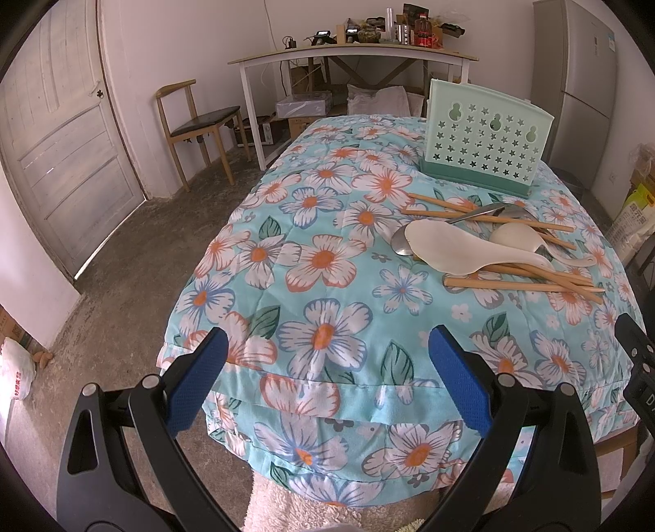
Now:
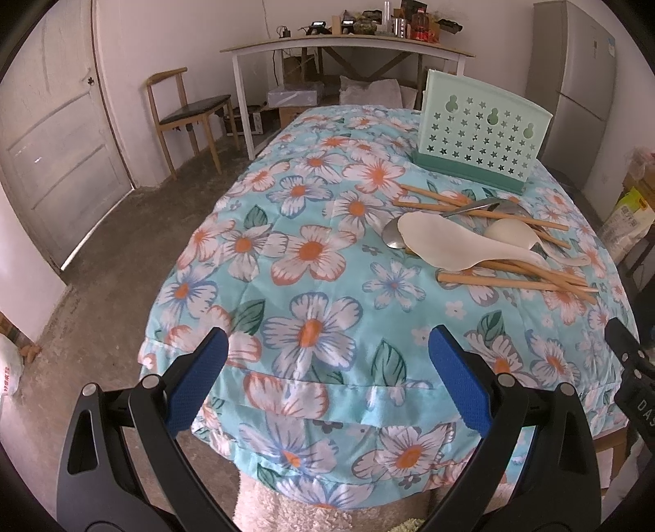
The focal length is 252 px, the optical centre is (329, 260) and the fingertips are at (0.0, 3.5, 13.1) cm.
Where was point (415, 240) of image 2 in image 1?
[421, 246]
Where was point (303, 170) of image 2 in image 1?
[314, 181]
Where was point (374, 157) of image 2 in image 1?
[382, 167]
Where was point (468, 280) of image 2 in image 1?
[473, 284]
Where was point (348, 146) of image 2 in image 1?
[357, 156]
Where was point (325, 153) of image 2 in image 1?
[335, 164]
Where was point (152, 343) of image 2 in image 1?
[172, 348]
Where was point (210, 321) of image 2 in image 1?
[228, 326]
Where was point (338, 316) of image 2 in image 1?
[349, 320]
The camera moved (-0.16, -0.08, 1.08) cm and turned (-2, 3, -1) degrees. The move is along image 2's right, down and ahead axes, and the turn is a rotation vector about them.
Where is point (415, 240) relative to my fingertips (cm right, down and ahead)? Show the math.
Match in image 1: (421, 246)
Lens distortion: small
Without the rotation = (421, 246) rotated by (2, -3, 1) degrees = (407, 239)
Parallax in x = 407 - 415 = -8 px, too small to triangulate
Estimated depth: about 19.2 cm
Right of the camera: about 6.8 cm
Down from the camera: about -1.6 cm
Offset = (right, down, depth) - fingertips = (6.8, -1.6, 19.2) - (0.0, 3.5, 13.1) = (6.8, -5.1, 6.1) cm
Between the fingers? no
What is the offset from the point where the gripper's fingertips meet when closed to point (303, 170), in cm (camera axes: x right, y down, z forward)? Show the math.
Match in image 1: (314, 181)
Lens distortion: small
Without the rotation = (314, 181) rotated by (2, -3, 1) degrees = (302, 170)
Parallax in x = 302 - 303 = -1 px, too small to triangulate
Estimated depth: about 28.2 cm
Right of the camera: about -3.1 cm
Down from the camera: about -10.6 cm
Offset = (right, down, depth) - fingertips = (-3.1, -10.6, 28.2) - (0.0, 3.5, 13.1) = (-3.1, -14.1, 15.1) cm
Between the fingers? no
